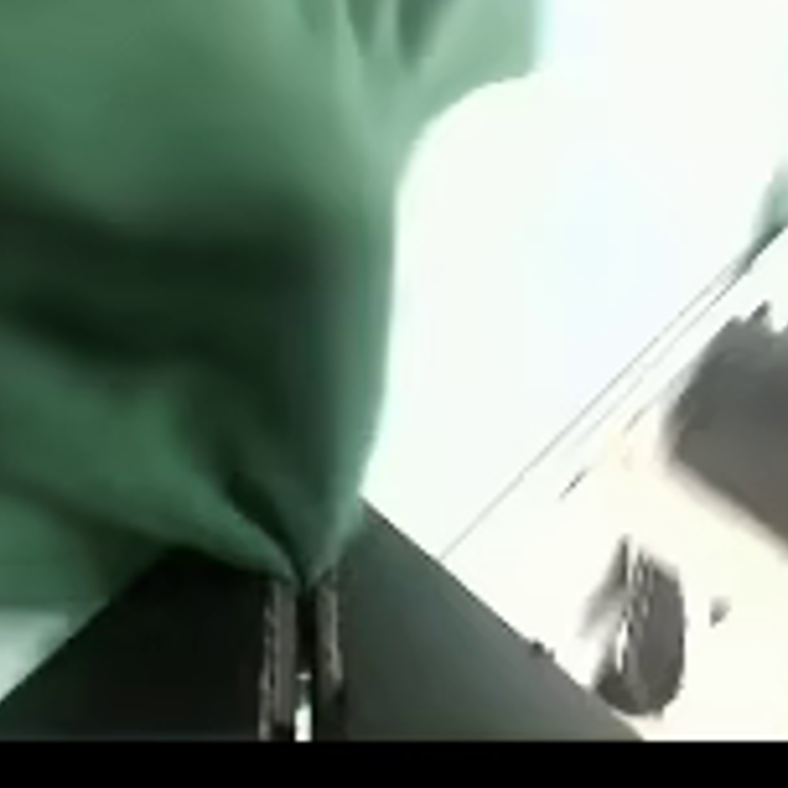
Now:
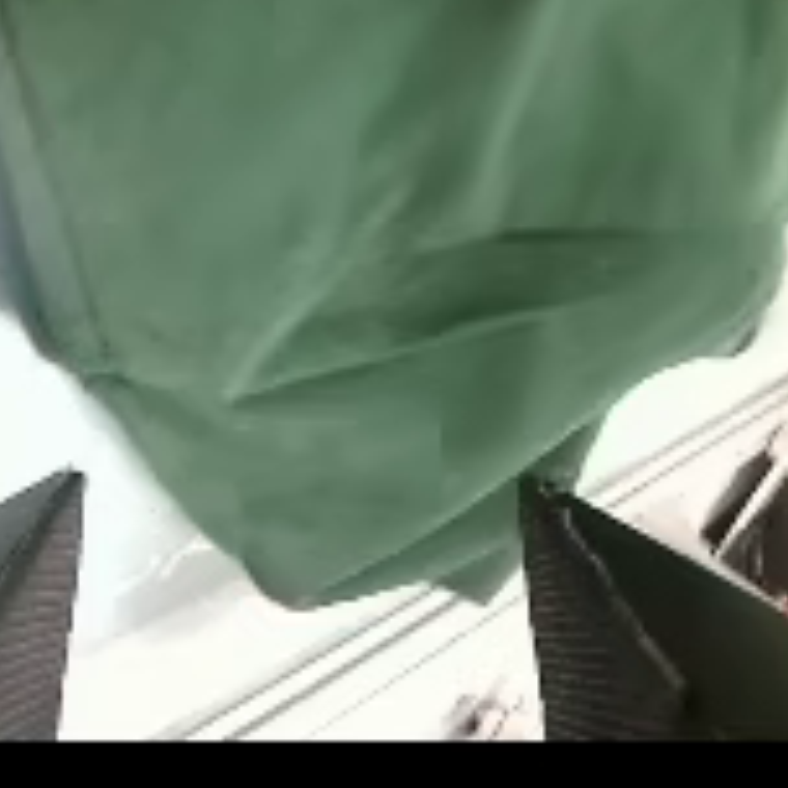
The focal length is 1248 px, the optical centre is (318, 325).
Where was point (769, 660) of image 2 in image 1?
on the gripper
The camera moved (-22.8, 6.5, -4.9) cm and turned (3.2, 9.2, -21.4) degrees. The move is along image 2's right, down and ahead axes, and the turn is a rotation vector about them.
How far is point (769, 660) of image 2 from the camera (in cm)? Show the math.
Same point in image 1: it moves with the camera, so can't triangulate
Depth ≈ 8.2 cm
